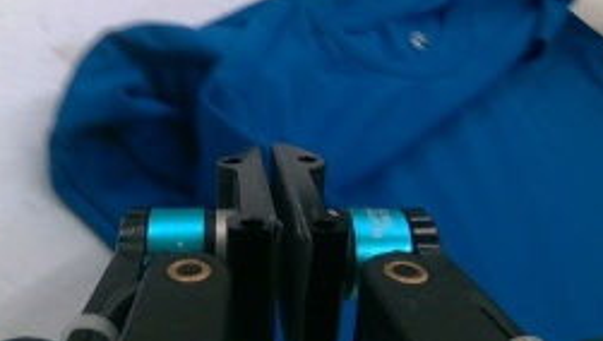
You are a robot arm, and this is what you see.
> What's the depth of the surface at (589, 243) in this frame?
roughly 23.0 cm
> Is the surface at (416, 140) less than 40 cm from the camera?
yep
> From the camera, how far is the surface at (452, 164)?
roughly 21.7 cm
> How far back from the lens is the surface at (80, 111)?
roughly 12.8 cm
> is the surface at (66, 320) more distant from the lens than the surface at (66, 13)
nope
> i need the depth for the surface at (162, 296)
roughly 6.6 cm
